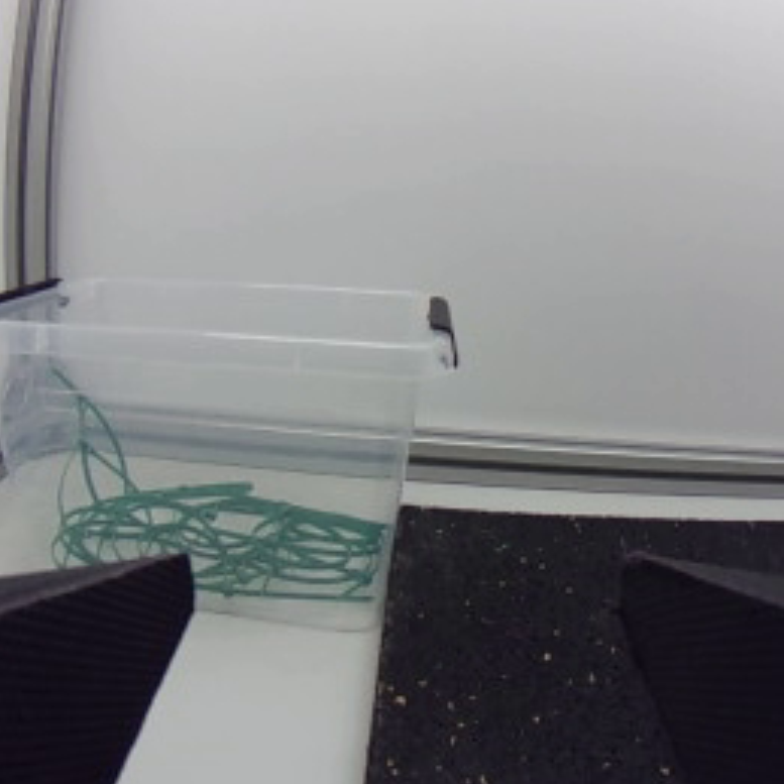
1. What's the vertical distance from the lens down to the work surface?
approximately 0.242 meters
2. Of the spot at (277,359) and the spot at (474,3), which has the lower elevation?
the spot at (277,359)
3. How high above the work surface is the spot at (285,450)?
approximately 0.113 meters
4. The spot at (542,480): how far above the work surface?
approximately 0.000 meters
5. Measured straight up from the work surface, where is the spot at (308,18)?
approximately 0.404 meters
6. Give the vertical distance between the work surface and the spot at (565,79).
approximately 0.364 meters
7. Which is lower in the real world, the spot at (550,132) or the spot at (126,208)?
the spot at (126,208)
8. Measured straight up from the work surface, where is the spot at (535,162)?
approximately 0.283 meters
